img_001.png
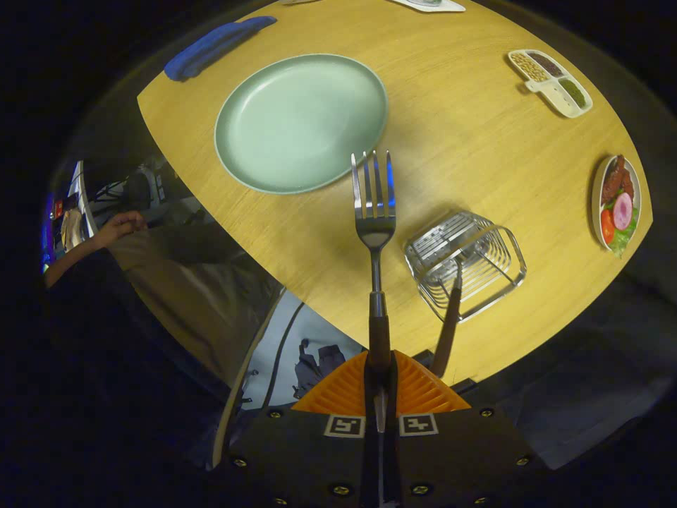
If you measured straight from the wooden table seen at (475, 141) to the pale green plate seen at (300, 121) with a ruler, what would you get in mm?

~211 millimeters.

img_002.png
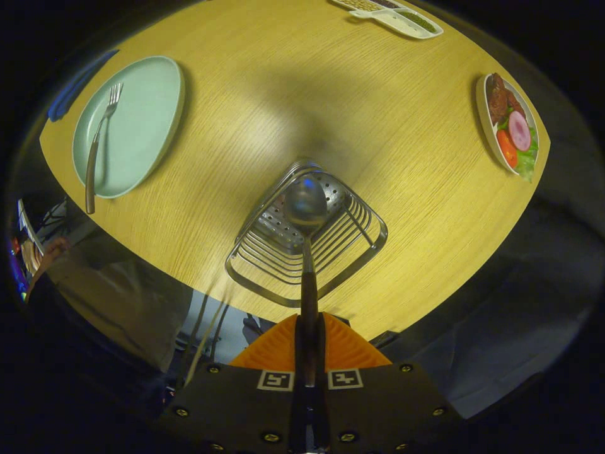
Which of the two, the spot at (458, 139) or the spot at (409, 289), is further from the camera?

The spot at (409, 289).

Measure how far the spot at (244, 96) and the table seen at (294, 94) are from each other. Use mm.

~50 millimeters.

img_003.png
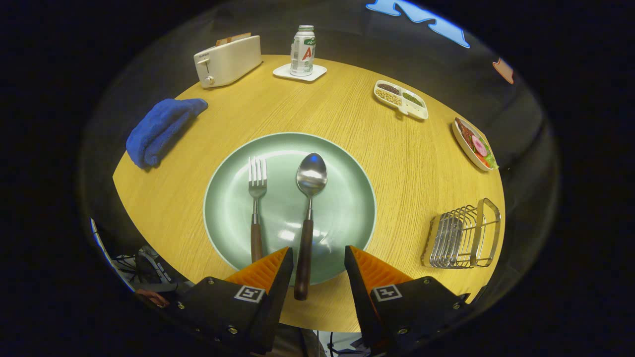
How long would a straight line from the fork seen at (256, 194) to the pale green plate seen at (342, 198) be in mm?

~108 millimeters.

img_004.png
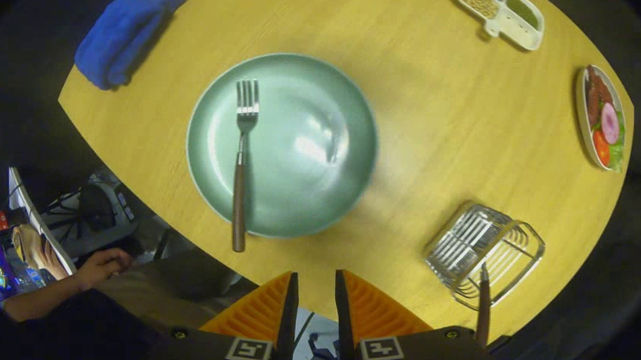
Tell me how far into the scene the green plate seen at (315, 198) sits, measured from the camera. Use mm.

~273 millimeters.

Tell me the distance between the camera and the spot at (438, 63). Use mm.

~243 millimeters.

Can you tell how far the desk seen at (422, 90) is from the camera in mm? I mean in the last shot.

~251 millimeters.

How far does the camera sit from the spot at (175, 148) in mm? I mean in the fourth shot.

~289 millimeters.

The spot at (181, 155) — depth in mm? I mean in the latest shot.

~290 millimeters.

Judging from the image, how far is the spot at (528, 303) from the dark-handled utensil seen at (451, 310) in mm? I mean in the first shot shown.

~230 millimeters.

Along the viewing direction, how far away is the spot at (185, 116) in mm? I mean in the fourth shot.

~281 millimeters.

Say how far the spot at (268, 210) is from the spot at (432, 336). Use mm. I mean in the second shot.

~607 millimeters.

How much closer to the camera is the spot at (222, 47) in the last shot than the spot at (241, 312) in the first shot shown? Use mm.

130 millimeters.

